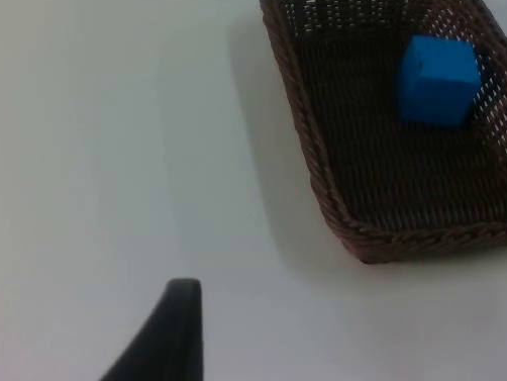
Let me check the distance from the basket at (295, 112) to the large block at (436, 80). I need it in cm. 12.0 centimetres
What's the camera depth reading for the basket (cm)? 45.6 centimetres
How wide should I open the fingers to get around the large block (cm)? 6.8 centimetres
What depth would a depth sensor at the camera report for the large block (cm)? 48.5 centimetres
